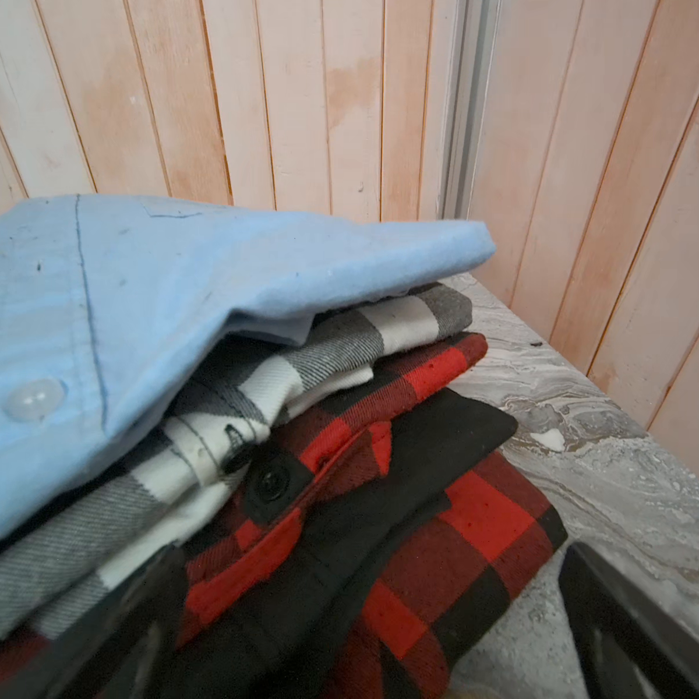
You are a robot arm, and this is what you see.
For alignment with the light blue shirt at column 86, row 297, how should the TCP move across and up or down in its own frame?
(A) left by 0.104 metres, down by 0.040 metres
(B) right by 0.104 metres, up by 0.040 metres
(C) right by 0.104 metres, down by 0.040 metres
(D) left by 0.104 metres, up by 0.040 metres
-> D
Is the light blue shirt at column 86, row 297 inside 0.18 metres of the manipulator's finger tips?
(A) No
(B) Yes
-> B
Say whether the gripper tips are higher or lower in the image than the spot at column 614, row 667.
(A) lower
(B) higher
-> B
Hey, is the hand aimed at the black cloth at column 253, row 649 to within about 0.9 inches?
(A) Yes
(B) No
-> B
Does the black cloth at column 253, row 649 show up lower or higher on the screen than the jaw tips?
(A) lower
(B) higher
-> A
